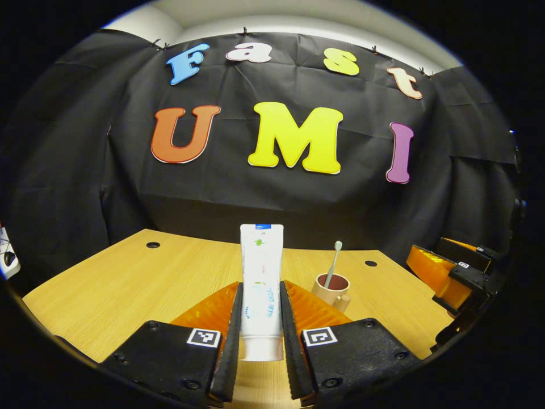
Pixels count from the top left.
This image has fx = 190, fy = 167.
nearer the camera? point (348, 294) or point (347, 232)
Answer: Point (348, 294)
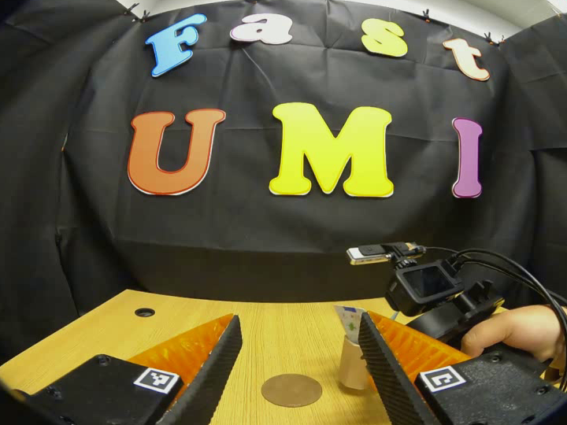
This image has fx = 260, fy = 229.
nearer the camera? point (364, 384) or point (172, 80)
Answer: Point (364, 384)
